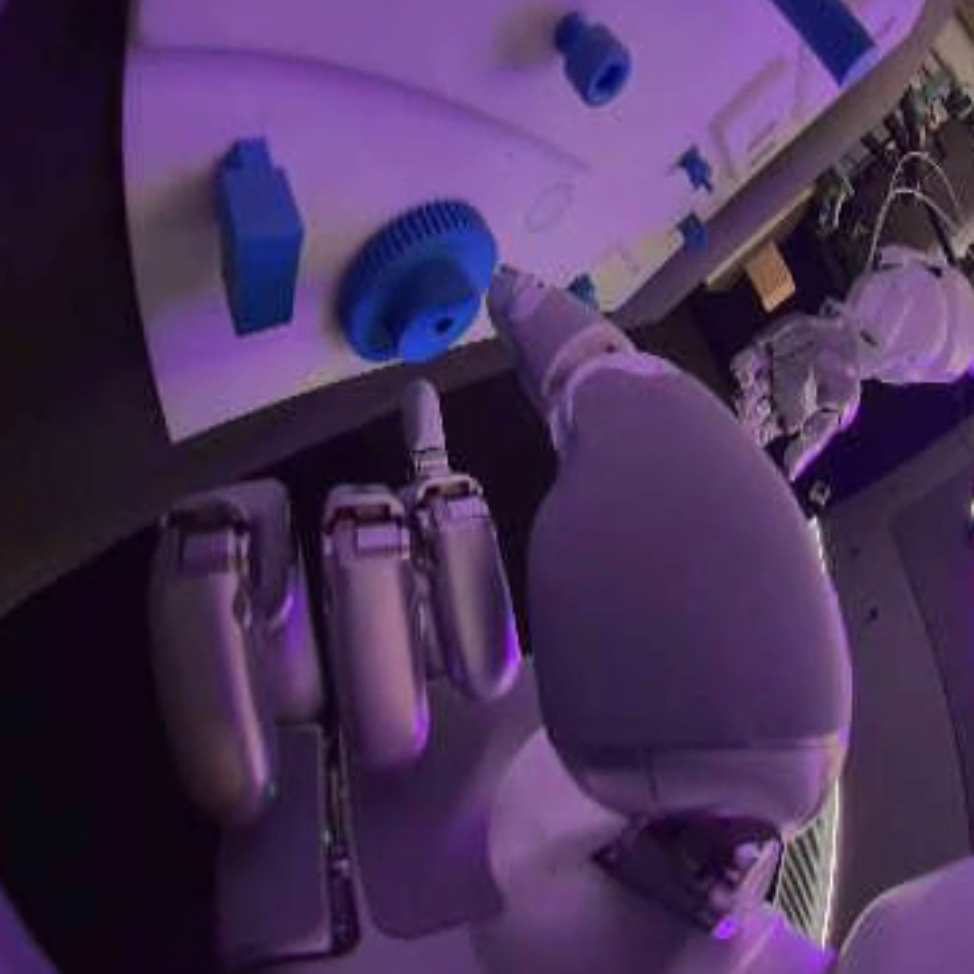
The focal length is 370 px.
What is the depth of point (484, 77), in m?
0.07
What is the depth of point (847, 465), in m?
1.98
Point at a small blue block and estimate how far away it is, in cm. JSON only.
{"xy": [261, 226], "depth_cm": 5.1}
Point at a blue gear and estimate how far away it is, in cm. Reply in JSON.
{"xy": [419, 280], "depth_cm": 11.2}
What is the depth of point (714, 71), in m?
0.12
